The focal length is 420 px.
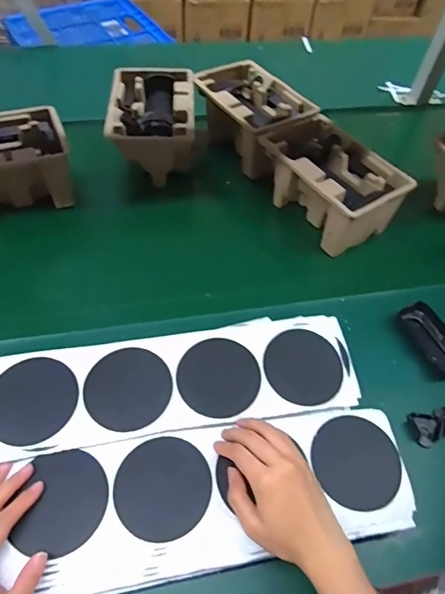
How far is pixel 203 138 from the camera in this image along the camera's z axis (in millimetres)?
861

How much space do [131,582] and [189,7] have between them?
185.0 centimetres

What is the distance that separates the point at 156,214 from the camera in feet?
2.649

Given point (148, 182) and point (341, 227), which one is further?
point (148, 182)

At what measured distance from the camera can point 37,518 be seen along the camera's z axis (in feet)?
1.282

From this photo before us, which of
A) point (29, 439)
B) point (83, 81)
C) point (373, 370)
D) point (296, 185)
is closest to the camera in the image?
point (29, 439)

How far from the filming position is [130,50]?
1.078 m

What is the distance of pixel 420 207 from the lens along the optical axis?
2.759 feet

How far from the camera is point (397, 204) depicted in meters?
0.666

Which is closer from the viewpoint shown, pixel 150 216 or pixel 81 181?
pixel 81 181

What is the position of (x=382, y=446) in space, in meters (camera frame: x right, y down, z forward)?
(0.170, 0.158, 0.446)

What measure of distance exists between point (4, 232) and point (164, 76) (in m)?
0.408

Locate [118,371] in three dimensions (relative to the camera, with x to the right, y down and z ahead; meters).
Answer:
(-0.117, 0.084, 0.472)

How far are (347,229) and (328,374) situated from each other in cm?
23.7

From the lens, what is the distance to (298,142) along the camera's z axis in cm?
69.2

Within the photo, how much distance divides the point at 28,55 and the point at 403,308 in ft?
3.410

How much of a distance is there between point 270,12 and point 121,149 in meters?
1.420

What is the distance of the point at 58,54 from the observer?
3.416 feet

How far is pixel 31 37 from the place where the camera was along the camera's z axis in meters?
1.306

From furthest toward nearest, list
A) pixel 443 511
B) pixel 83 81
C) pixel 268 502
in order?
pixel 83 81, pixel 443 511, pixel 268 502

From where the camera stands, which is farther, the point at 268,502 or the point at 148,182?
the point at 148,182

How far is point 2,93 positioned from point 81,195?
0.386 m

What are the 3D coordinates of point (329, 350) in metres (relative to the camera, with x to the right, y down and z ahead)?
(0.131, 0.065, 0.513)
